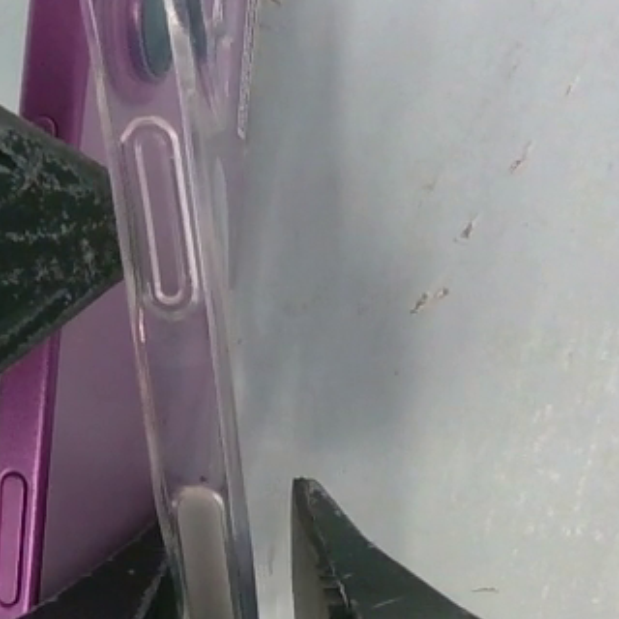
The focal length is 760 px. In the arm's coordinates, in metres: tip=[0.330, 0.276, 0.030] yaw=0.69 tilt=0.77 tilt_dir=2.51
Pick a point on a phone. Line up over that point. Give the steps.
Phone: at (64, 426)
Where the gripper would land: (268, 478)
Offset right in the image ≈ -0.009 m
Offset up in the image ≈ 0.023 m
Image right, in the arm's axes = (cos(yaw), sin(yaw)) = (cos(0.69), sin(0.69)) = (0.771, 0.637)
Image up, in the arm's axes = (-sin(yaw), cos(yaw)) = (-0.637, 0.771)
Move = offset right × image right + offset up × image up = -0.009 × (0.771, 0.637) + 0.023 × (-0.637, 0.771) = (-0.022, 0.012) m
Target = tip + move = (0.330, 0.276) + (-0.022, 0.012) = (0.308, 0.288) m
Length of the move = √((-0.022)² + 0.012²) = 0.025 m
Lined up already (within 0.02 m)? 0.025 ≥ 0.02, so no
